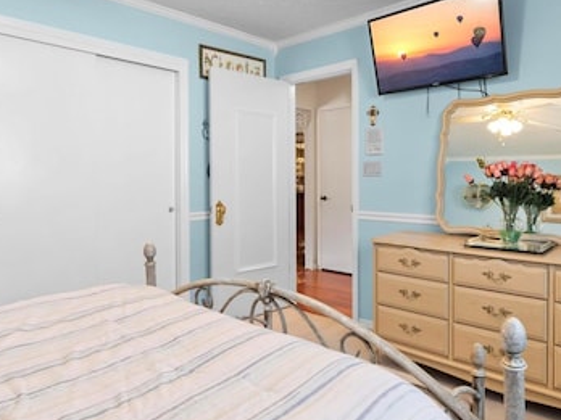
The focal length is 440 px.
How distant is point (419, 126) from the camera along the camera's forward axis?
9.94ft

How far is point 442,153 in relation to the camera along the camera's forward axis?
9.38ft

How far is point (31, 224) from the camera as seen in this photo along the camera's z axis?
287 centimetres

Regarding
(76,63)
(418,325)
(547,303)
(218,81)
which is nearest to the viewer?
(547,303)

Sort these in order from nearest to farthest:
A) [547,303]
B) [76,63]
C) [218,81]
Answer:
[547,303] → [76,63] → [218,81]

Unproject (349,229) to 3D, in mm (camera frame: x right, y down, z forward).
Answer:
(886, 235, 5442)

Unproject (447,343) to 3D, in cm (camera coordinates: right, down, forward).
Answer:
(95, 75, 240)

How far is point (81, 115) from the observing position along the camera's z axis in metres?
3.02

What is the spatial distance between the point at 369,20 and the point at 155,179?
1.95 meters

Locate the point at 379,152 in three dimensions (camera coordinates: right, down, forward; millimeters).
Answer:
(776, -447, 3293)

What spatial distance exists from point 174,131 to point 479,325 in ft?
8.35

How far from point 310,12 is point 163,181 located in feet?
5.48

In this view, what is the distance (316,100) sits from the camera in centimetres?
570

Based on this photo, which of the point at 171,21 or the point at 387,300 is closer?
the point at 387,300

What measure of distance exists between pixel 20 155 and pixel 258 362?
2347mm

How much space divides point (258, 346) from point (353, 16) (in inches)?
113

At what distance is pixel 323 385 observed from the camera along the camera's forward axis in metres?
0.96

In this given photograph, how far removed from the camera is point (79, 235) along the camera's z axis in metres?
3.04

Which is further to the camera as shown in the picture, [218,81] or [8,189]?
[218,81]

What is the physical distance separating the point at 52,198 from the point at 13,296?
608 mm

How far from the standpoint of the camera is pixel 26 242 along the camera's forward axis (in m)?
2.86

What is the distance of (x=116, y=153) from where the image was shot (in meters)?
3.23
